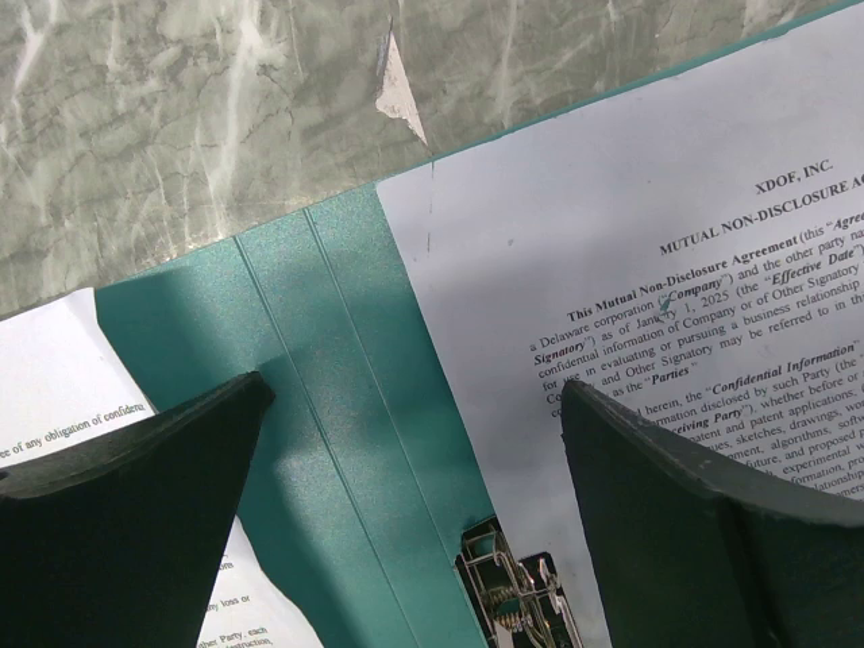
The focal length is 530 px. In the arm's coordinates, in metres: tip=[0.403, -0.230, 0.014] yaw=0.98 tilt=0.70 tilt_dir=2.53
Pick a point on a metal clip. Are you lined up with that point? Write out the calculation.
Metal clip: at (517, 597)
Going straight down, the gripper lands at: (409, 387)
Gap right in the image ≈ 0.034 m
Gap up in the image ≈ -0.066 m
Image right, in the arm's axes = (cos(yaw), sin(yaw)) = (cos(0.98), sin(0.98)) = (0.557, 0.830)
Image up, in the arm's axes = (-sin(yaw), cos(yaw)) = (-0.830, 0.557)
Move = gap right × image right + gap up × image up = 0.034 × (0.557, 0.830) + (-0.066) × (-0.830, 0.557) = (0.074, -0.009) m
New position = tip + move = (0.403, -0.230) + (0.074, -0.009) = (0.477, -0.239) m
Length of the move = √(0.074² + (-0.009)²) = 0.075 m
Lined up (within 0.02 m)? 0.075 ≥ 0.02, so no
